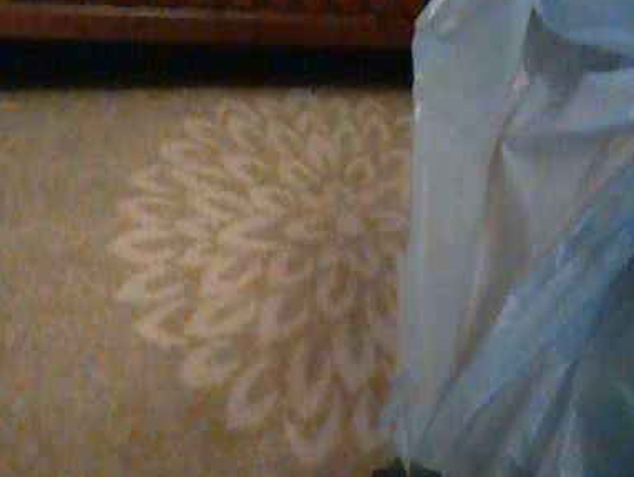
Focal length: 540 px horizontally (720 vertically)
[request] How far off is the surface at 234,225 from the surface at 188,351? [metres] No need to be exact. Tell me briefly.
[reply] I'd say 0.13 m.
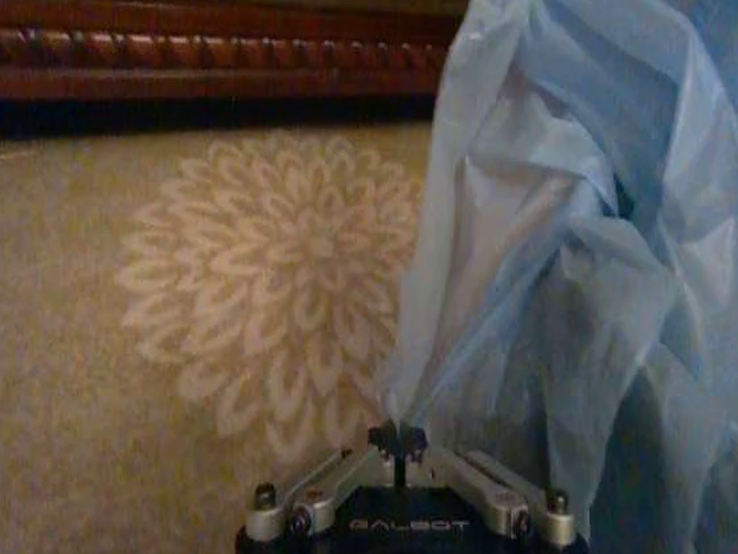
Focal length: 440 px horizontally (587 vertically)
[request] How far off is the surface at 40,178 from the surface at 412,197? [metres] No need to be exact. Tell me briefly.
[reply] I'd say 0.48 m.
